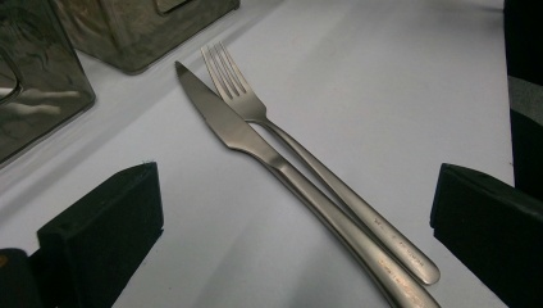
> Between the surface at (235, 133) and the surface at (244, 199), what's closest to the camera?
surface at (244, 199)
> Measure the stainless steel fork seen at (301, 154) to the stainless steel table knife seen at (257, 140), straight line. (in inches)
1.2
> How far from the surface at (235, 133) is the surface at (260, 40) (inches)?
4.6
